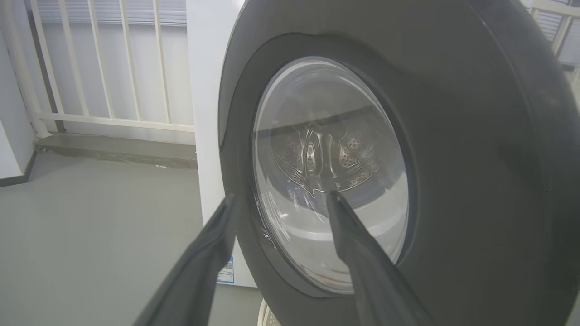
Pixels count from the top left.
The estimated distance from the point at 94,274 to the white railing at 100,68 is 1156 mm.
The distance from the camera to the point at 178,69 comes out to 1247 mm.
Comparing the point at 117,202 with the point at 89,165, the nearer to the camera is the point at 117,202.
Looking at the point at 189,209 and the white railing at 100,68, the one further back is the white railing at 100,68.
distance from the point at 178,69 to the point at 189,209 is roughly 806 mm
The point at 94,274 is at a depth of 657 mm.
